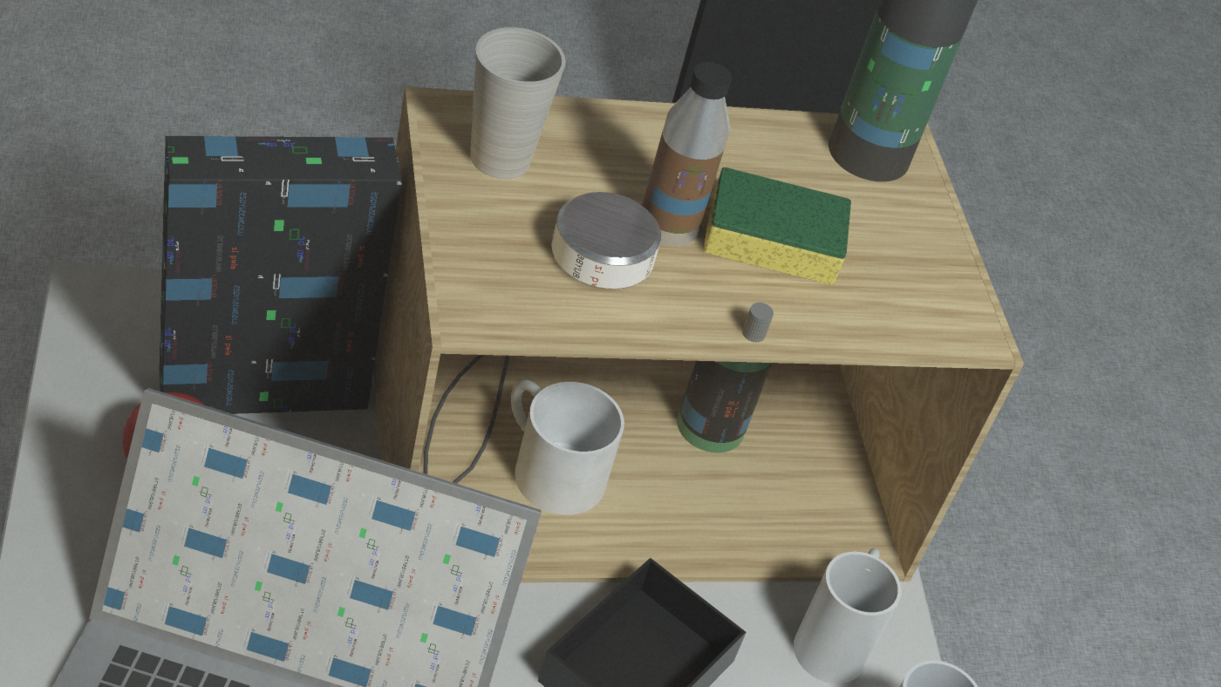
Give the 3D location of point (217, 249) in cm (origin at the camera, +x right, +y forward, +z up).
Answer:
(-33.0, 152.0, 7.9)

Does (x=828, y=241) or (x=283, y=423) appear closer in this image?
(x=828, y=241)

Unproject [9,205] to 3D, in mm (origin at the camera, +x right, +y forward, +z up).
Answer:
(-909, 2738, 209)

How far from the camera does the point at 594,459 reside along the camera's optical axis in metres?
1.61

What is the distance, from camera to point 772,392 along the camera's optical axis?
5.978 feet

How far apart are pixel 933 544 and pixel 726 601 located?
105.8 centimetres

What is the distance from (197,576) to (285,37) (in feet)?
6.05

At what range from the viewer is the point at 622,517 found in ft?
5.49

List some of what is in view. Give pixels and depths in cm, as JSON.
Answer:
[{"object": "bottle", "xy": [689, 156], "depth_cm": 142.9}, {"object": "can", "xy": [605, 240], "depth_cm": 143.6}]

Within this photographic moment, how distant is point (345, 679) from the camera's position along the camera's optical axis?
147.4 cm

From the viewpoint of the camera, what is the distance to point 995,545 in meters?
2.65

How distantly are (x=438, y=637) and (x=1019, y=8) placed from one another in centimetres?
258.4

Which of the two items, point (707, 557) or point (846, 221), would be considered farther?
point (707, 557)

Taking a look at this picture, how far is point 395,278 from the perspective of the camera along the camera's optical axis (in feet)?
5.25

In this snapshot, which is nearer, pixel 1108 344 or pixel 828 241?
pixel 828 241

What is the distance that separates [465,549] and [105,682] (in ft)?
1.00

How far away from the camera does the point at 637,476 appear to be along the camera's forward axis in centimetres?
171.1

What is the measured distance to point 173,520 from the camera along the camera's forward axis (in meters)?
1.46
